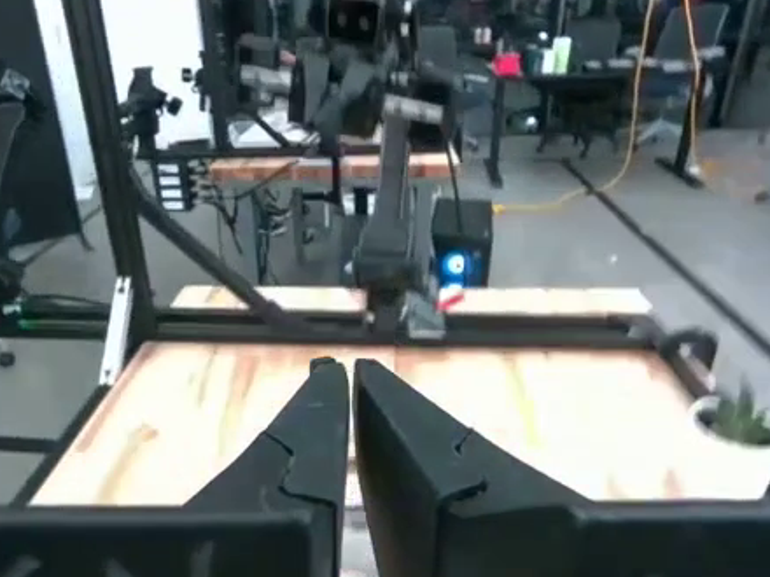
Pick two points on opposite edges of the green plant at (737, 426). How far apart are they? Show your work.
Physical size ≈ 4.4 cm
Edge pixels: (723, 438), (761, 408)
Size in pixels = √((761 − 723)² + (438 − 408)²) = 48 px
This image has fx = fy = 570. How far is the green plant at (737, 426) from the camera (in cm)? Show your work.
Distance from the camera = focal length × physical size / size in pixels = 570 × 4.4 / 48 = 52.2 cm
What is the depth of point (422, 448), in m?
0.072
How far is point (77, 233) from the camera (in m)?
3.613
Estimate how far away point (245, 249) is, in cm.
195.4
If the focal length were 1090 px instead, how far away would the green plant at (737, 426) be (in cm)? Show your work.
Distance from the camera = focal length × physical size / size in pixels = 1090 × 4.4 / 48 = 99.9 cm
